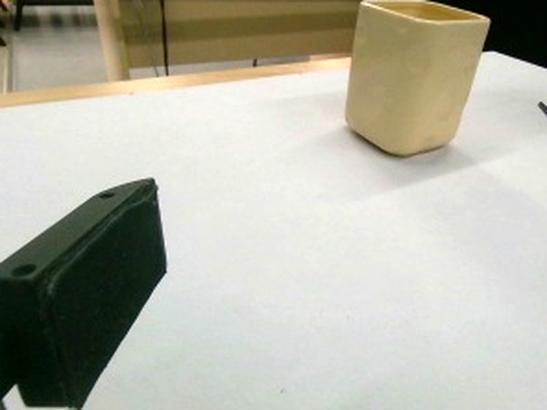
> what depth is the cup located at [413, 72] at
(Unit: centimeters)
29.4 cm
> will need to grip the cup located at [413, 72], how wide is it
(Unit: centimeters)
10.2 cm
